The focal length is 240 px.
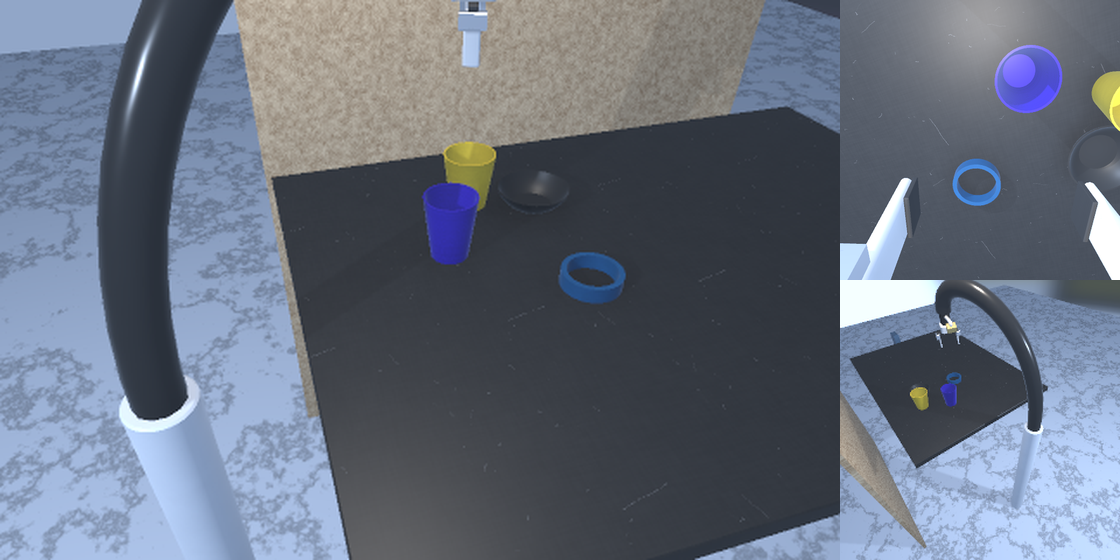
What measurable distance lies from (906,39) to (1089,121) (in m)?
0.340

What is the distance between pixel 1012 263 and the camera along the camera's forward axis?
567mm

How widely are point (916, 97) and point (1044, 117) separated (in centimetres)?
22.9

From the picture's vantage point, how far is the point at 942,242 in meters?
0.551

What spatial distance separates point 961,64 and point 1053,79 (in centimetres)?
15.5

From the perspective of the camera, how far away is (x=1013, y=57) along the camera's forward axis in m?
0.390

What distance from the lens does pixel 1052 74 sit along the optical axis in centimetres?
32.5

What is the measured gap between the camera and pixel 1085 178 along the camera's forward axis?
0.452m

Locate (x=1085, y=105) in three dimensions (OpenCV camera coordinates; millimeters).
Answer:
(182, -60, 420)

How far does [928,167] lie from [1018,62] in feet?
0.841

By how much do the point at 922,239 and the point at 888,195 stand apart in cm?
13.4

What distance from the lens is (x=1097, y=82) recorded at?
15.62 inches

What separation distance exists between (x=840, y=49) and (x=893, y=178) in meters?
0.252

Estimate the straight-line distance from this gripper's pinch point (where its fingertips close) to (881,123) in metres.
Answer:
0.390

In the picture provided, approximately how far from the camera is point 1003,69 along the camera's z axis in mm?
398

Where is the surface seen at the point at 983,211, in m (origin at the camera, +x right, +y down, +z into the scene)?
(0.008, 0.153, 0.514)

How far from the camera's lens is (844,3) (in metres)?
0.371

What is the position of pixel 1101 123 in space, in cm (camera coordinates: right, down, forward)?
(21.4, -2.8, 43.1)

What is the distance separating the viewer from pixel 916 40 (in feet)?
1.273
